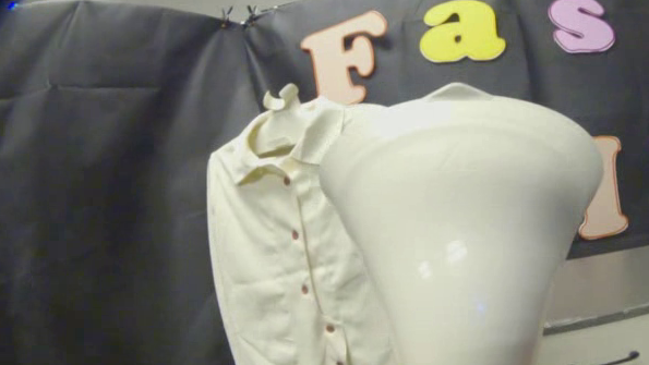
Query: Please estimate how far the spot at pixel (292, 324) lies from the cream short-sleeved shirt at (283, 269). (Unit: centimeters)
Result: The real-world distance between the spot at pixel (292, 324) and the cream short-sleeved shirt at (283, 269) is approximately 10.9 centimeters.
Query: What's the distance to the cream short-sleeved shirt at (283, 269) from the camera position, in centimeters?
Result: The distance between the lens and the cream short-sleeved shirt at (283, 269) is 58.5 centimeters.
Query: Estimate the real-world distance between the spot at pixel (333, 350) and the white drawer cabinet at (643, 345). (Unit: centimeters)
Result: A string stretched from the spot at pixel (333, 350) to the white drawer cabinet at (643, 345) would measure 48.5 centimeters.
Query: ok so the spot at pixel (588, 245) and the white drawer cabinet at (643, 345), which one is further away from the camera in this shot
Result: As for the spot at pixel (588, 245) and the white drawer cabinet at (643, 345), the farther away is the spot at pixel (588, 245).
